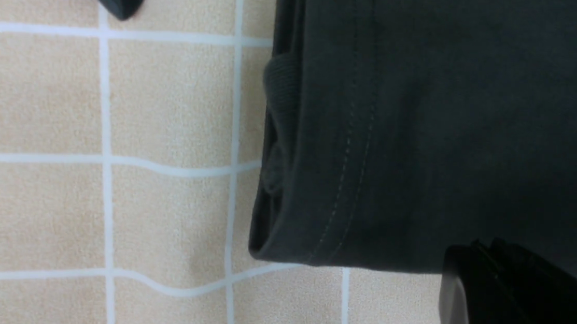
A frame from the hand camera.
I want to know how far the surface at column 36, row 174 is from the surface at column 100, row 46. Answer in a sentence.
My estimate is 44 millimeters.
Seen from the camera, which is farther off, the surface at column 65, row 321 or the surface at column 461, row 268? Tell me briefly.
the surface at column 65, row 321
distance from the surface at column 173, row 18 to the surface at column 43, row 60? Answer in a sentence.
I'd say 41 millimeters.
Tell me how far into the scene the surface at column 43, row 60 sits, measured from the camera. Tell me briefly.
Looks like 142 millimeters.
